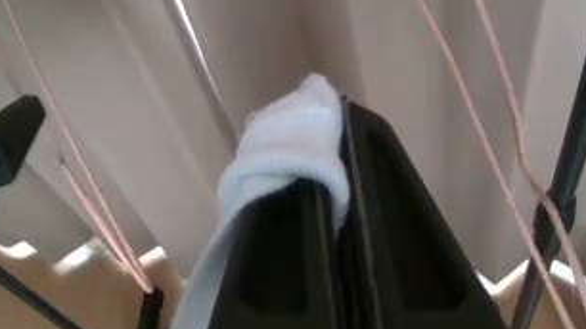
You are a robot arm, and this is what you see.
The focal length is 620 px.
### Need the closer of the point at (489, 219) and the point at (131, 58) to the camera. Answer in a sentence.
Of the point at (489, 219) and the point at (131, 58), nearest the camera position is the point at (131, 58).

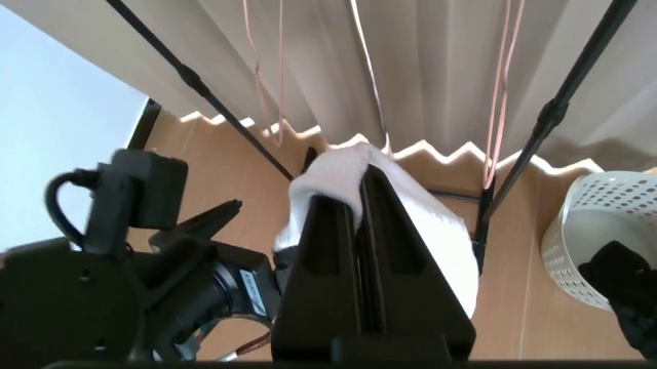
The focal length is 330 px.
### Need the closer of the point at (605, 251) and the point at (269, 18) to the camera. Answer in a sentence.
Of the point at (605, 251) and the point at (269, 18), nearest the camera position is the point at (269, 18).

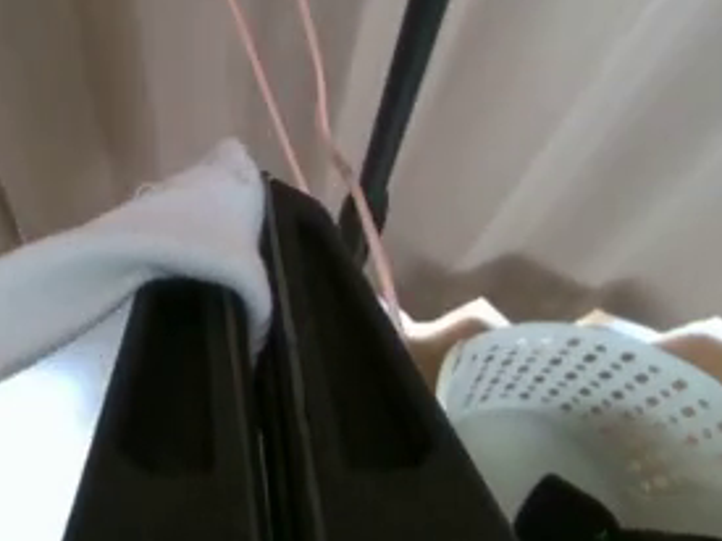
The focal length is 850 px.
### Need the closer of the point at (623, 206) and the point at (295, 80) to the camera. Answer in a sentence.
Of the point at (623, 206) and the point at (295, 80), nearest the camera position is the point at (295, 80).

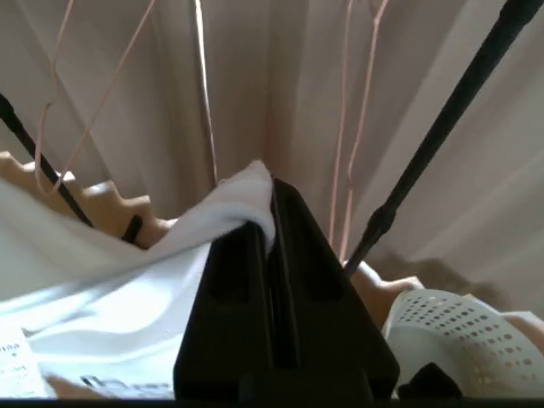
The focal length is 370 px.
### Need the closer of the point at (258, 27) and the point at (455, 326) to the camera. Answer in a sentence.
Of the point at (258, 27) and the point at (455, 326), nearest the camera position is the point at (258, 27).

